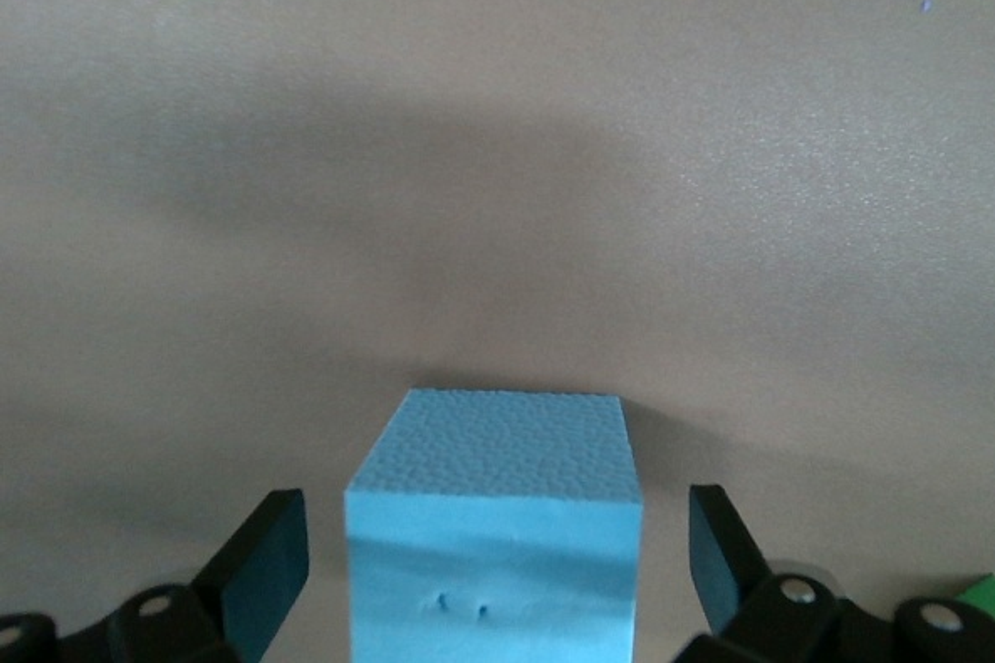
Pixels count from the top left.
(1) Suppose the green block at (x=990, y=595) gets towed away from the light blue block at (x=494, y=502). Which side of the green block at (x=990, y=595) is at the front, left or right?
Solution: right
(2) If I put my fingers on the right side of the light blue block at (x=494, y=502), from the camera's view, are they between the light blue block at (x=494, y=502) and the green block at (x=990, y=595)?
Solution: yes
